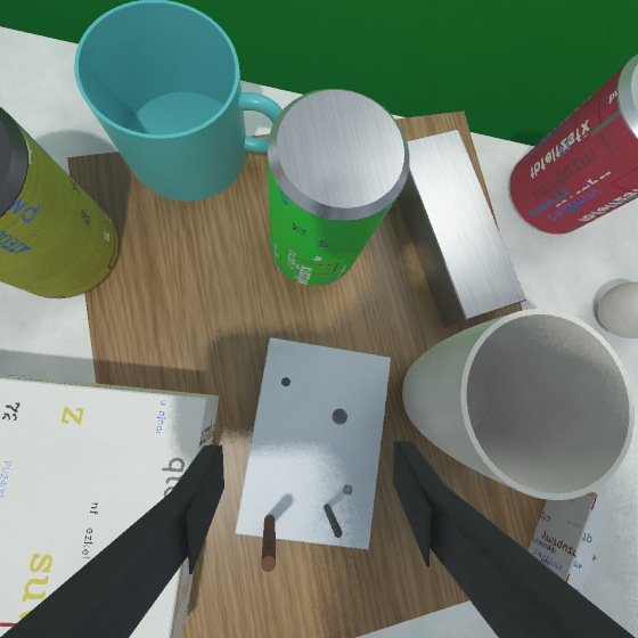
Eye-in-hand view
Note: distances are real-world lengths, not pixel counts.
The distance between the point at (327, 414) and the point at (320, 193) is 0.140 m.
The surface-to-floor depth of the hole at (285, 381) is 0.009 m.
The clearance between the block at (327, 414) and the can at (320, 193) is 0.045 m.
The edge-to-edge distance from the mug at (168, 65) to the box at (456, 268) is 0.079 m.
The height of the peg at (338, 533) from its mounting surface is 0.042 m.
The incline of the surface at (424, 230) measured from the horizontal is 90 deg.
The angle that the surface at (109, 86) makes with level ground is 90 deg.
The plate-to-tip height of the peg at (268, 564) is 0.058 m.
